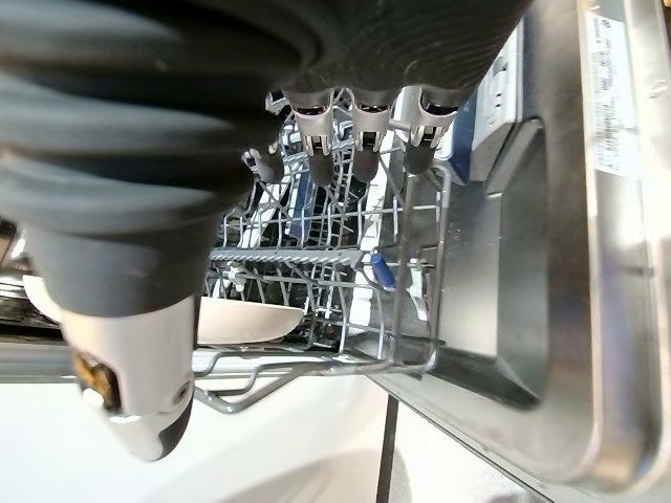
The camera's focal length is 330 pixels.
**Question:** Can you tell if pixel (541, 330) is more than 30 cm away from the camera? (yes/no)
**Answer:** no

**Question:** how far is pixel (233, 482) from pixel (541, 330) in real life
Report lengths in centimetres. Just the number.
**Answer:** 34.1

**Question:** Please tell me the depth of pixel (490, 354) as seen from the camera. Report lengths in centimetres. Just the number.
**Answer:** 19.5

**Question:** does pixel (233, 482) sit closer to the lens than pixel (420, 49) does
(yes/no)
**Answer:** no

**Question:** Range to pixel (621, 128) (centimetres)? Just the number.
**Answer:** 15.2

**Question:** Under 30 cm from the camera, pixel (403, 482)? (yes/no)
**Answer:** no

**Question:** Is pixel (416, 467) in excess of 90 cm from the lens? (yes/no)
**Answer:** no

